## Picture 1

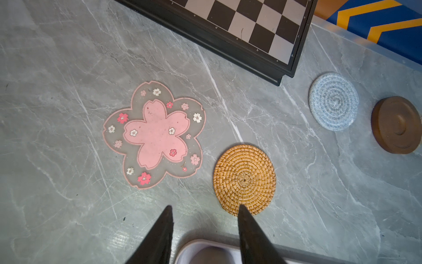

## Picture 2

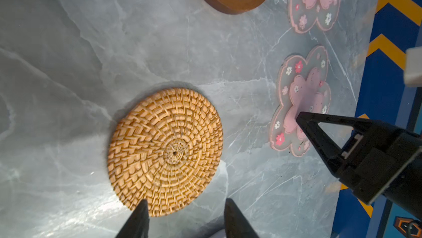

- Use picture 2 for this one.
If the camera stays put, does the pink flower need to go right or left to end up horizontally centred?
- Left
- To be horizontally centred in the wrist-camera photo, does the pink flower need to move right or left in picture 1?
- Right
